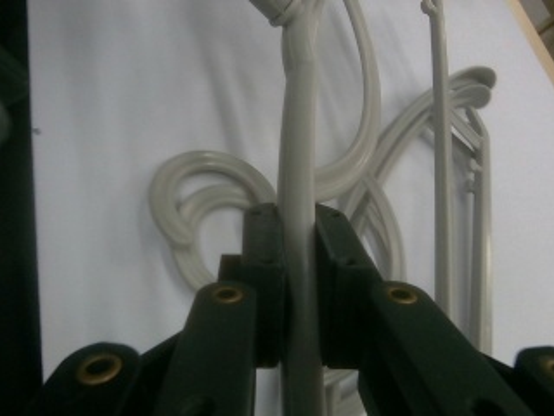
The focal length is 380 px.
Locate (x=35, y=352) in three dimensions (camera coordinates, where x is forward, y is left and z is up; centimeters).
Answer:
(13.4, 9.0, -5.4)

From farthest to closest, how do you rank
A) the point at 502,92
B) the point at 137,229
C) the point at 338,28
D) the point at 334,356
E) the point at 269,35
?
the point at 502,92, the point at 338,28, the point at 269,35, the point at 137,229, the point at 334,356

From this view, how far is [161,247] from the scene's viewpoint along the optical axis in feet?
0.550

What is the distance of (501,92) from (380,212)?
236 millimetres

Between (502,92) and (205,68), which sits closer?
(205,68)

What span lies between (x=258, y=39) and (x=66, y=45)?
116 mm

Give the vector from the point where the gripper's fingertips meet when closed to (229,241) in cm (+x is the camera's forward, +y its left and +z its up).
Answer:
(7.1, 2.6, -0.8)

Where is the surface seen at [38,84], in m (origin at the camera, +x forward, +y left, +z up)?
(0.168, 0.111, 0.058)

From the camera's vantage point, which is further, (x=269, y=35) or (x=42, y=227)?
(x=269, y=35)

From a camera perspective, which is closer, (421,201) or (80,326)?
(80,326)

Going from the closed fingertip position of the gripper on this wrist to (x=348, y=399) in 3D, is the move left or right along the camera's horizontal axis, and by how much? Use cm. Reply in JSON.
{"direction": "right", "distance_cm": 3.1}

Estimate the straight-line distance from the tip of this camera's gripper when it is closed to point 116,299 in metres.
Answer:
0.084

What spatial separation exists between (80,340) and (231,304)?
10.6 cm

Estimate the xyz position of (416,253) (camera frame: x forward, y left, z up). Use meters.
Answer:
(0.240, -0.087, -0.029)

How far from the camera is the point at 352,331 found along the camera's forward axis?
7.9cm

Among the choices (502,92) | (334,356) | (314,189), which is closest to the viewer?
(334,356)

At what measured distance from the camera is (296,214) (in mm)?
100

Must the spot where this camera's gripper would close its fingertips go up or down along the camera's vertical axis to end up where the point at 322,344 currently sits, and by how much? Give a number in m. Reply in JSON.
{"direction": "down", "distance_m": 0.021}

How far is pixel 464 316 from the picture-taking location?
238 mm

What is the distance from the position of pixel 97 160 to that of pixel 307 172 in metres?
0.109

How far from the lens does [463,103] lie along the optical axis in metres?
0.291

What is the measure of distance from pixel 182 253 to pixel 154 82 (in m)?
0.097

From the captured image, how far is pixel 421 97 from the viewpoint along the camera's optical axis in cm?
27.4

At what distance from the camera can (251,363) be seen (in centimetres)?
5.4

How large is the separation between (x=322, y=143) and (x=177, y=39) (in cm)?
10.6

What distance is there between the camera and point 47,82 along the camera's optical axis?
0.171 meters

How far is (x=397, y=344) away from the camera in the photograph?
0.197ft
